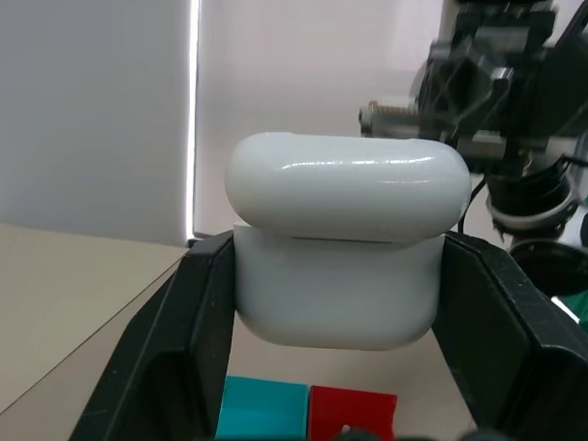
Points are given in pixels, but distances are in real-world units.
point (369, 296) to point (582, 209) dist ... 12.1 in.
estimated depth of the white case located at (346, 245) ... 3.4 in.
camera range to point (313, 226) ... 3.1 in.
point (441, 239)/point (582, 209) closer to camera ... Point (441, 239).
